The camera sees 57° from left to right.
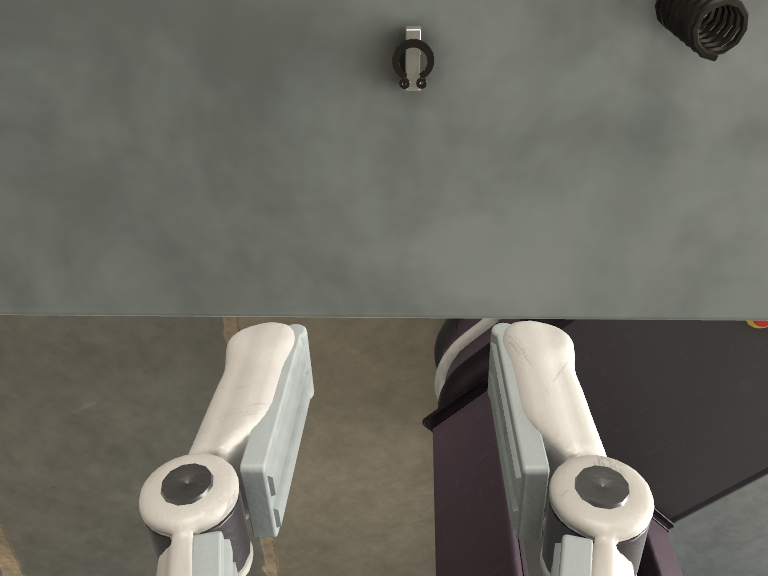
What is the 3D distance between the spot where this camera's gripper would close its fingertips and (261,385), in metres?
0.024

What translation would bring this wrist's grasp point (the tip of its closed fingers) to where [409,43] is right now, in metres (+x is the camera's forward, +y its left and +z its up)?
(0.156, -0.007, 0.113)

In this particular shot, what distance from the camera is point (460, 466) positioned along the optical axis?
3.090 ft

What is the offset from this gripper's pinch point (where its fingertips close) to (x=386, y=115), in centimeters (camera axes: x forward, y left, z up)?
(17.9, 0.1, 9.0)

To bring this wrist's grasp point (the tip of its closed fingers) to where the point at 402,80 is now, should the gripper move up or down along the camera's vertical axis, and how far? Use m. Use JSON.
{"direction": "up", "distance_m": 0.101}

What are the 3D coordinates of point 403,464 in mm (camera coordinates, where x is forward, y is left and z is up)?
(1505, -41, -375)

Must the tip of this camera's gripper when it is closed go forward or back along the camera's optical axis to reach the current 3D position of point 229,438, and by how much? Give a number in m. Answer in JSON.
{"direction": "back", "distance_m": 0.019}

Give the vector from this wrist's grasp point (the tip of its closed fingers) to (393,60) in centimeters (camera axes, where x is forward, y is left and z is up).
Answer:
(16.0, -0.1, 10.7)

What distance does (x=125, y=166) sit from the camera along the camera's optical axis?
1.036 feet

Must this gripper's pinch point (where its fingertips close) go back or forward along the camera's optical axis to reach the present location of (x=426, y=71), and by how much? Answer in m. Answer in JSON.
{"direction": "forward", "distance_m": 0.161}

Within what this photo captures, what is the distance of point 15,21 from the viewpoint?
28.3 cm

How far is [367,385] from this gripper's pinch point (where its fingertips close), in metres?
1.283

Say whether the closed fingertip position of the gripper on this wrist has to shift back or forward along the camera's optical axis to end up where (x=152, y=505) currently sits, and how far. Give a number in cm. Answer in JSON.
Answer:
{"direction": "back", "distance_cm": 2.8}

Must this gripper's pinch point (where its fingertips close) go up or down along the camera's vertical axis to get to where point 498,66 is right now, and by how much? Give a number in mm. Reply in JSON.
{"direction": "up", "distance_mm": 107}

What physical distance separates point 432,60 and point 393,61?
0.60 inches

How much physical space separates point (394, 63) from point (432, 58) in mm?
15

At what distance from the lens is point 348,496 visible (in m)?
1.566

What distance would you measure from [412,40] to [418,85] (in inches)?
0.69

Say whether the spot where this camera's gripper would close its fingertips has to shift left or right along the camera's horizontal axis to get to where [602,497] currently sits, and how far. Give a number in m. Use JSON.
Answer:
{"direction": "right", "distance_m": 0.025}

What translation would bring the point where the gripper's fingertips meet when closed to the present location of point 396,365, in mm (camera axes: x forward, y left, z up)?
(1241, -22, -131)
